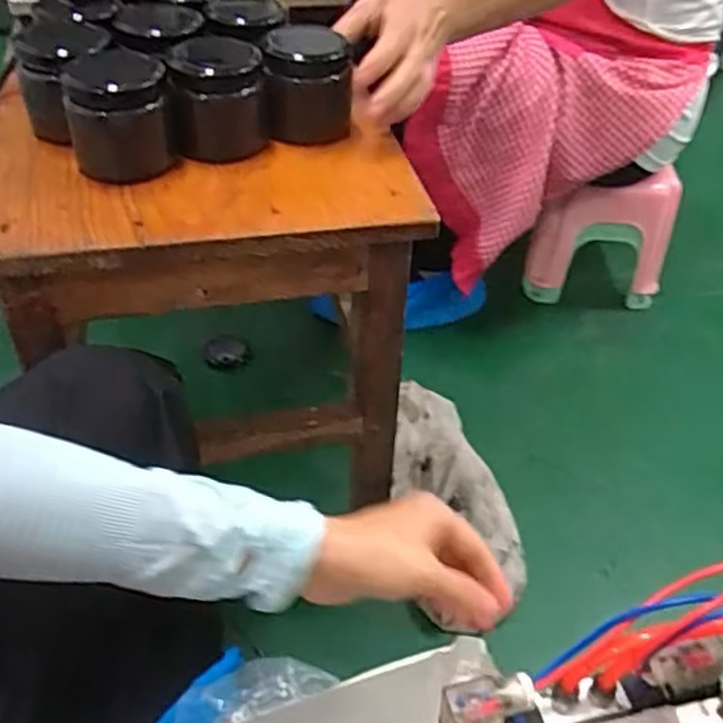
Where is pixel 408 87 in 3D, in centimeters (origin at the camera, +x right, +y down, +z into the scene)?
(3.3, -19.6, 54.0)

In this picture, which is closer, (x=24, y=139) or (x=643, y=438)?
(x=24, y=139)

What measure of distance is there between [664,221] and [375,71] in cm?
68.0

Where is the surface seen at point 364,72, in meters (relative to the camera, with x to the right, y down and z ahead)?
(0.002, -0.204, 0.533)

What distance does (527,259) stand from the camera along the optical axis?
1147 mm

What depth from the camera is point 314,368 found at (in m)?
1.069

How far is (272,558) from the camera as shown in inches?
15.25

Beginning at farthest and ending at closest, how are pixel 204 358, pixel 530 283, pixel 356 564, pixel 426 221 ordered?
1. pixel 530 283
2. pixel 204 358
3. pixel 426 221
4. pixel 356 564

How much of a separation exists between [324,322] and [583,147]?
1.389 ft

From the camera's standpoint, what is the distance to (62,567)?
37.2 cm

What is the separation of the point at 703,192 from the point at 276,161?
106.7cm

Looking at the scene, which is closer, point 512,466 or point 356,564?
point 356,564

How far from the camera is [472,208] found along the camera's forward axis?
99.5 cm

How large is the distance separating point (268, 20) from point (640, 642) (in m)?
0.486

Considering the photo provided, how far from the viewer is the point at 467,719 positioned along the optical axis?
0.395 metres

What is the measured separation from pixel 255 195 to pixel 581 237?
2.320ft

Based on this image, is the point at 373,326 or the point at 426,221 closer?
the point at 426,221

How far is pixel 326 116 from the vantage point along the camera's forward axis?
0.546m

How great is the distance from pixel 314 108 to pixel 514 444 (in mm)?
576

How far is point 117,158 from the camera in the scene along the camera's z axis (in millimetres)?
514

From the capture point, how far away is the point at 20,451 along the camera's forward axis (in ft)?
1.190

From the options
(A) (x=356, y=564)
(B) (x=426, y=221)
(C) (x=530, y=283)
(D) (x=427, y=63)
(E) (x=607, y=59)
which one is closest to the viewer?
(A) (x=356, y=564)

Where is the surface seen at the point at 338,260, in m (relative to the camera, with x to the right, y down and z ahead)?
(-0.016, -0.068, 0.510)
